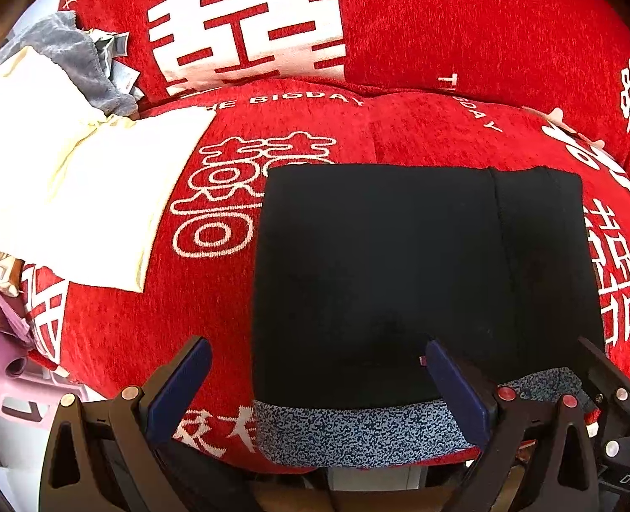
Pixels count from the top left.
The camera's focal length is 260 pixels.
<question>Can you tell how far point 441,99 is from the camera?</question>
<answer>about 343 millimetres</answer>
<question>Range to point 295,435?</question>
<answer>about 109 millimetres</answer>
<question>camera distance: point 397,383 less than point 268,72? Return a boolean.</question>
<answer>true</answer>
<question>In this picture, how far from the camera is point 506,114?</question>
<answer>about 314 millimetres</answer>
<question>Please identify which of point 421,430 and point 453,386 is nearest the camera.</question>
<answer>point 453,386</answer>
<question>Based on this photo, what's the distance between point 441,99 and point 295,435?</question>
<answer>about 482 millimetres</answer>
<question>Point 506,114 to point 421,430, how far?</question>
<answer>about 490 millimetres</answer>
